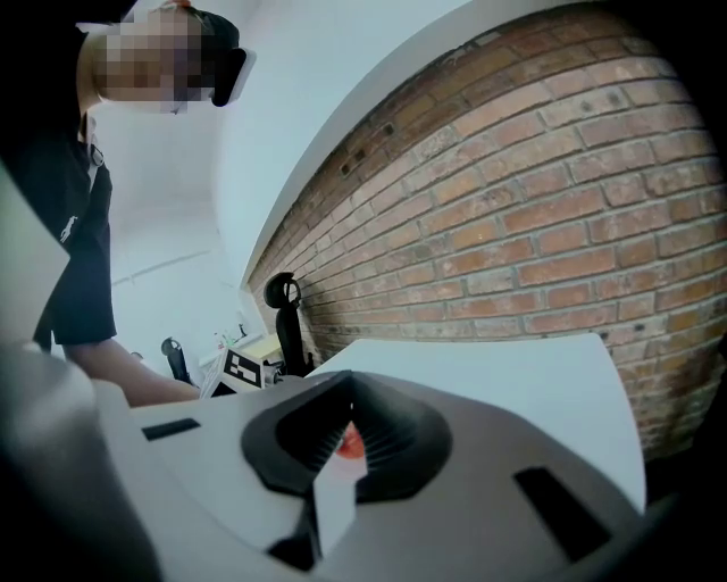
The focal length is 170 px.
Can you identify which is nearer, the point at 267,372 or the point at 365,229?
the point at 267,372

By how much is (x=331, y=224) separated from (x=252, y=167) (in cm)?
54.9

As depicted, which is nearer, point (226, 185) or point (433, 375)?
point (433, 375)

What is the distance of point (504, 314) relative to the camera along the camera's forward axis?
0.335 meters

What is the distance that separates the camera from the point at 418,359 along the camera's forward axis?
1.478 ft

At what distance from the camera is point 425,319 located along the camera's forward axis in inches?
19.46

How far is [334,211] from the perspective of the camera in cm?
59.7

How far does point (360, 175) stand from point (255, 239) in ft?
2.508

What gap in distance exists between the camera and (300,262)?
887mm

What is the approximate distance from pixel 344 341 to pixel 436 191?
2.435ft

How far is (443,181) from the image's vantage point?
0.334 metres

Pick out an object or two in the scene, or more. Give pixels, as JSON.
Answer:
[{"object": "round red apple", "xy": [350, 440]}]

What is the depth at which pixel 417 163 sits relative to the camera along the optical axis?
35.4cm

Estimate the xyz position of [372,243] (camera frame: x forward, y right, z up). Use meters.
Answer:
(0.536, 0.031, 0.147)

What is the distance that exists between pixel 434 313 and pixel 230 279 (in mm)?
2540

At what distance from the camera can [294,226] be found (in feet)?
2.674

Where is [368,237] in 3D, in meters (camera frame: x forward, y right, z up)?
(0.535, 0.020, 0.170)

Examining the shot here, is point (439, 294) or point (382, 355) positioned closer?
point (439, 294)
